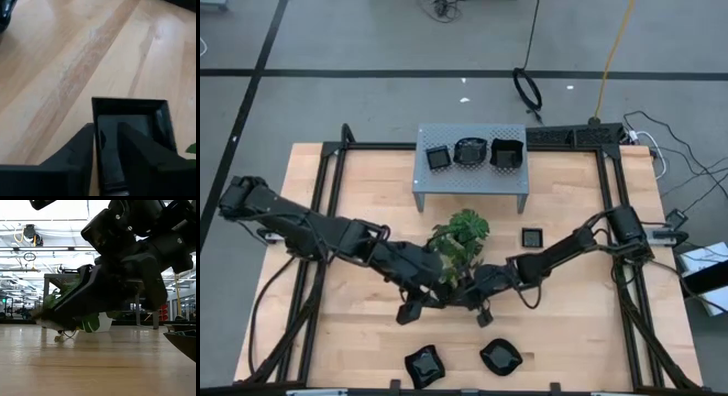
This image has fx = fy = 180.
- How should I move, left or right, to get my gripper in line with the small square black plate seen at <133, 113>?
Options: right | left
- right
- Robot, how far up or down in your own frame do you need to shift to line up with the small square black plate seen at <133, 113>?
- up 0.2 centimeters
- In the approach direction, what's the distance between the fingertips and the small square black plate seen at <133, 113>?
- 1.7 centimeters
